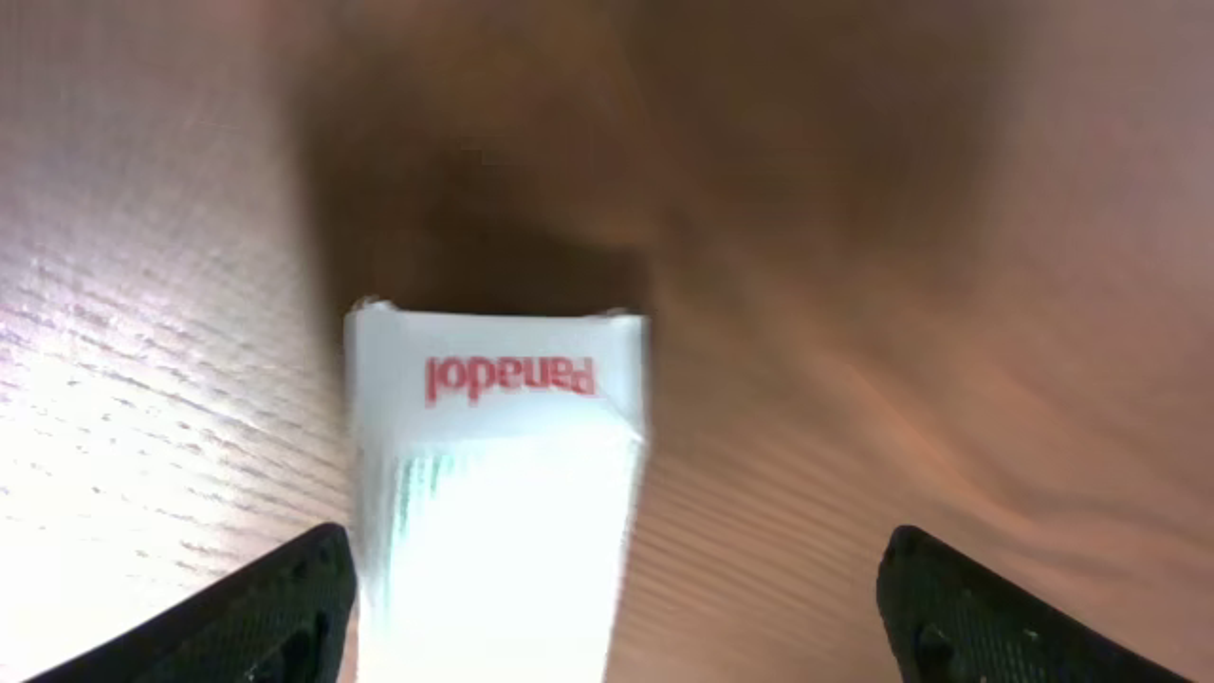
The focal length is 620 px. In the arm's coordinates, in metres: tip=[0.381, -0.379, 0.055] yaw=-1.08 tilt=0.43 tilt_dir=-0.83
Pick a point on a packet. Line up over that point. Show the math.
Packet: at (499, 399)
Spot straight below the gripper: (552, 477)
Error right in the picture ~ -0.009 m
Error up in the picture ~ 0.016 m
Picture right, in the arm's axes = (cos(yaw), sin(yaw)) = (cos(-1.08), sin(-1.08)) = (0.471, -0.882)
Picture up, in the arm's axes = (-sin(yaw), cos(yaw)) = (0.882, 0.471)
Move = error right * picture right + error up * picture up = -0.009 * (0.471, -0.882) + 0.016 * (0.882, 0.471) = (0.010, 0.015) m
Goal = tip + move = (0.381, -0.379) + (0.010, 0.015) = (0.391, -0.364) m
Distance to move = sqrt(0.010**2 + 0.015**2) = 0.018 m
Lined up before moving (within 0.02 m)? 0.018 < 0.02, so yes
